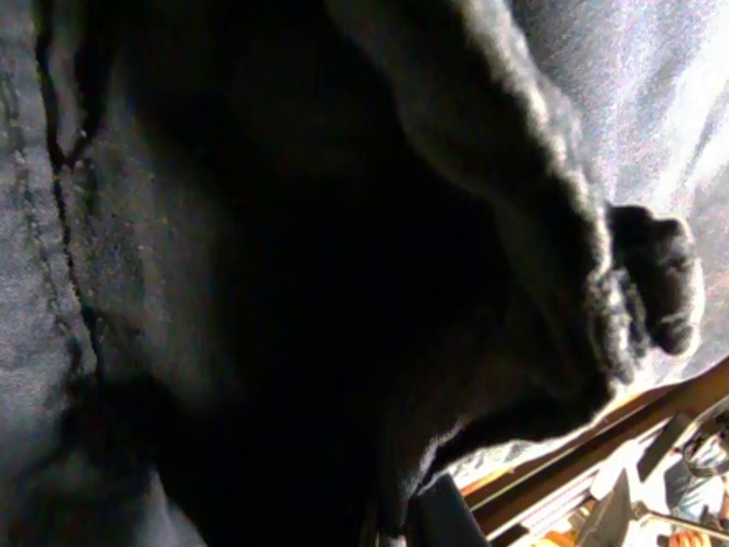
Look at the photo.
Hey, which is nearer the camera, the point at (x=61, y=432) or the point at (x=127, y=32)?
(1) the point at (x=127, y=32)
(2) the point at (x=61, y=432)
1
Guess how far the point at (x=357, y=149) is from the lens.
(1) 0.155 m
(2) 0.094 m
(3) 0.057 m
2
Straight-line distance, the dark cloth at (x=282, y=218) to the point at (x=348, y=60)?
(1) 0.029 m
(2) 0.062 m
1
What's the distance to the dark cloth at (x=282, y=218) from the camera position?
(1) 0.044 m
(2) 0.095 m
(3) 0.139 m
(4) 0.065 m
2
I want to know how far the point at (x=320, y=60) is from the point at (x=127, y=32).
0.027 m
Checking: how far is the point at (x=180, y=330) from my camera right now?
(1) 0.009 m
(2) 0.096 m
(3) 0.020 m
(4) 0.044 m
2
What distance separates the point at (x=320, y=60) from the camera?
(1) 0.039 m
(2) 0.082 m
2
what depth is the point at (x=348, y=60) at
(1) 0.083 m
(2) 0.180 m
1
